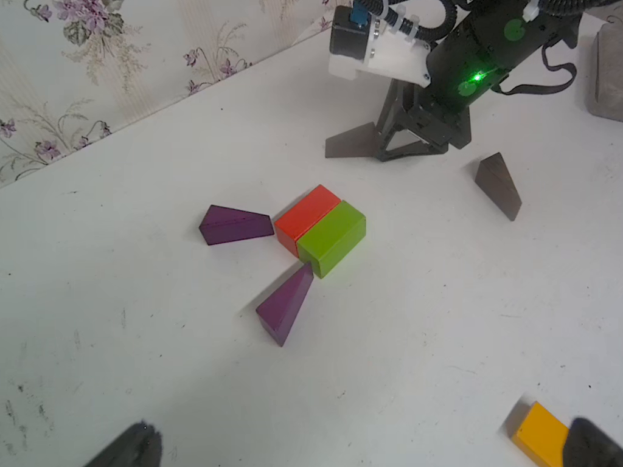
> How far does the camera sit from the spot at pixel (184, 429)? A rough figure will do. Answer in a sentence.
The depth is 32 centimetres.
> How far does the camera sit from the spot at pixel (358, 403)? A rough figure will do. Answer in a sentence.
The depth is 31 centimetres.
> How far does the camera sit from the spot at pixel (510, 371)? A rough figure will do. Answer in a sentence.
The depth is 31 centimetres.
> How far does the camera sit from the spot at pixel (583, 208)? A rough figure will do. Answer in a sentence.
The depth is 38 centimetres.
